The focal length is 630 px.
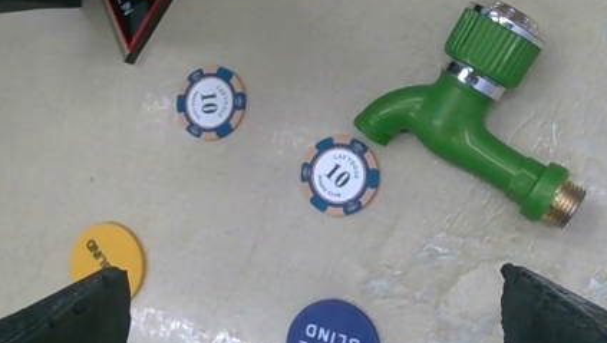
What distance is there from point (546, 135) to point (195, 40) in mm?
190

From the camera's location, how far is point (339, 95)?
0.318m

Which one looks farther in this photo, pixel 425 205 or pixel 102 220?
pixel 102 220

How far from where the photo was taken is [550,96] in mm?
286

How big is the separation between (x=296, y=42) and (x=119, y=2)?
0.107 metres

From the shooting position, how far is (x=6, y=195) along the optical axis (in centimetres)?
37.9

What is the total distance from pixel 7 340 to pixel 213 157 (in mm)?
245

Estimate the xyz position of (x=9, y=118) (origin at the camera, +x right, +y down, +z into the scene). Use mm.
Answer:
(-178, -32, 382)

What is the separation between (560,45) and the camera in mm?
286

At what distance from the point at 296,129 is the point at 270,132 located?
0.047 ft

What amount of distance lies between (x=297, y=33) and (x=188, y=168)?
9.3cm

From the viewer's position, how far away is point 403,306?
0.990ft

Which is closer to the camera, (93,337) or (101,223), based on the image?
(93,337)

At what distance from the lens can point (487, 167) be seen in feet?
0.894

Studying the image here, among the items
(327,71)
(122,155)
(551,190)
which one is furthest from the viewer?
(122,155)

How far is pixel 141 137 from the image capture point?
35.2 centimetres

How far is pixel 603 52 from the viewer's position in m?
0.280

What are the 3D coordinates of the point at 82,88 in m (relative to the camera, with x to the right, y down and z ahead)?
(-0.129, -0.048, 0.366)

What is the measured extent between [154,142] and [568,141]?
0.216 meters

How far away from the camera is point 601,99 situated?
0.279 m

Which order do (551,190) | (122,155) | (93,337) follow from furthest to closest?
(122,155)
(551,190)
(93,337)

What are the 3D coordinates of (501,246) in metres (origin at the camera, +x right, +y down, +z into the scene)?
(0.093, 0.035, 0.289)

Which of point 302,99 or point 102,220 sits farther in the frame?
point 102,220
